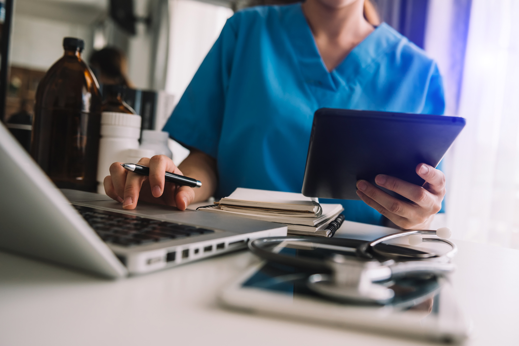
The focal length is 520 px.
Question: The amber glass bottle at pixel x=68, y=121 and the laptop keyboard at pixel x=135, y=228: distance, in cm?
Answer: 45.0 centimeters

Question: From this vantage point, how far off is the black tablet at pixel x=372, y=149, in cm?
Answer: 72.8 centimeters

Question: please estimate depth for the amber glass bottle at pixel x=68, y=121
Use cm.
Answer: 91.9 centimeters

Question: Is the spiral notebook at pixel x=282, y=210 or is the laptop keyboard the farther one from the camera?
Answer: the spiral notebook

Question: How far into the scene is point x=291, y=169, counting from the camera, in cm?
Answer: 111.8 centimeters

